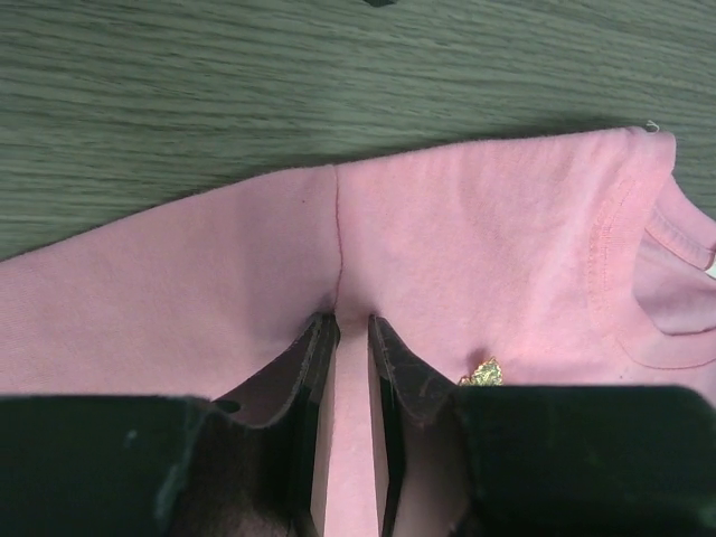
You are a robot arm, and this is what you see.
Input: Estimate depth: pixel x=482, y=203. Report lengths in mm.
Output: 154 mm
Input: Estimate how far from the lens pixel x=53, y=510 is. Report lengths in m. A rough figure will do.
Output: 0.03 m
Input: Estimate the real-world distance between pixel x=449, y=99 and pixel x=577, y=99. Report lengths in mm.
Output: 54 mm
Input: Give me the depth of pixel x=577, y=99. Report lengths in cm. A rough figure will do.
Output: 16 cm
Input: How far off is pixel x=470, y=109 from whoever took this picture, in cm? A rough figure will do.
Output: 15 cm
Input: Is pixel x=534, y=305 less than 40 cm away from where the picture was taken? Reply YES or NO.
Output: YES
